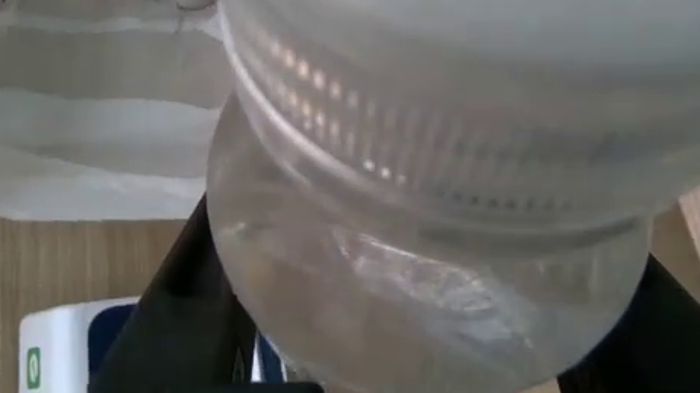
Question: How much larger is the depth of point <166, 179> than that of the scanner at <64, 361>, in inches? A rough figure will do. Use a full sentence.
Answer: The depth of point <166, 179> exceeds that of the scanner at <64, 361> by 2 inches.

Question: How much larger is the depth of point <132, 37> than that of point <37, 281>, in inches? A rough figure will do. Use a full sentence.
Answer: The depth of point <132, 37> exceeds that of point <37, 281> by 3 inches.

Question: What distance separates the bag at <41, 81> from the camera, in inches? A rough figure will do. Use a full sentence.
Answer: The camera's distance to the bag at <41, 81> comes out to 11 inches.

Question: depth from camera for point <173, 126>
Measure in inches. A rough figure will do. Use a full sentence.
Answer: The distance from the camera to point <173, 126> is 12 inches.

